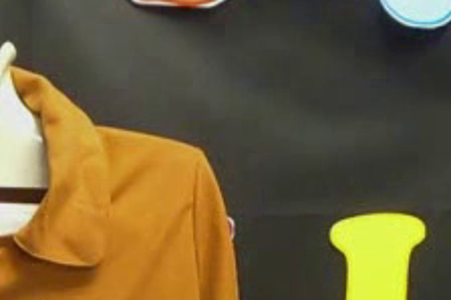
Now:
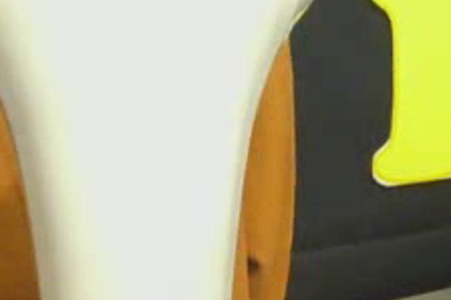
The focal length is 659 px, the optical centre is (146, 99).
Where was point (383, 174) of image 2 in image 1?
out of view
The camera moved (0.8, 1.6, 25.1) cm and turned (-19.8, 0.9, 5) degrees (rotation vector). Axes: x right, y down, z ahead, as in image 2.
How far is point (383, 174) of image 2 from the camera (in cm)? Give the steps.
Same point in image 1: out of view, so can't triangulate
Estimated depth ≈ 79.7 cm
